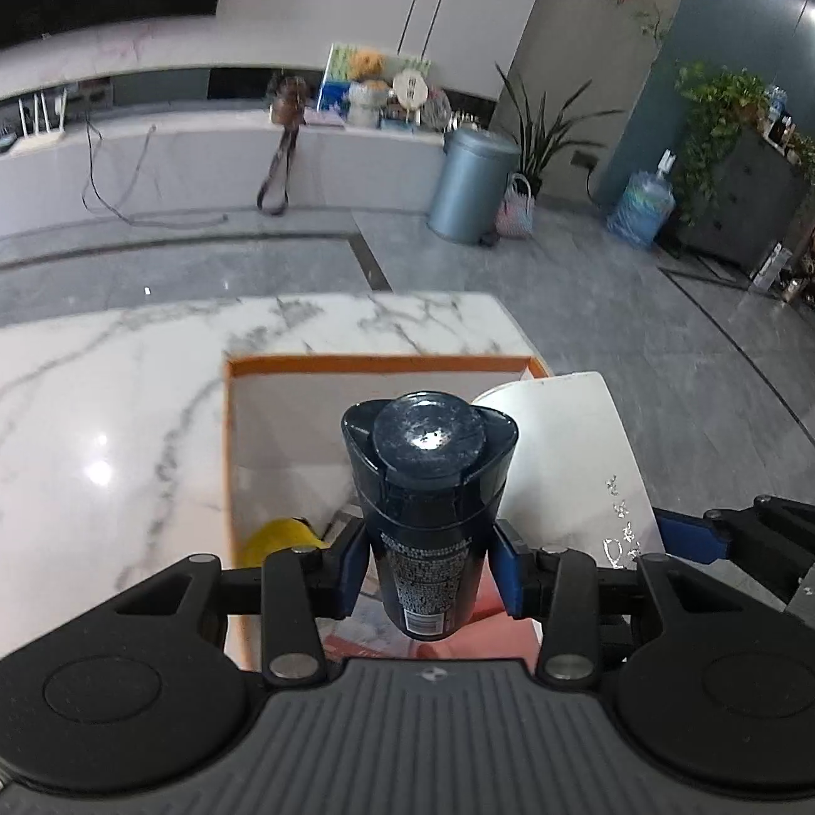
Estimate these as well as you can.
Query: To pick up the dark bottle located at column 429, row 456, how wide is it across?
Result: 3.4 centimetres.
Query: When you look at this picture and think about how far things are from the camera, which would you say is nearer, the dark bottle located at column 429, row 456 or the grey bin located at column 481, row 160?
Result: The dark bottle.
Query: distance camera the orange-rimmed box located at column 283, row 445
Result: 31.0 centimetres.
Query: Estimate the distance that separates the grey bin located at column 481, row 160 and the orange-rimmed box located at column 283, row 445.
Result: 138.0 centimetres.
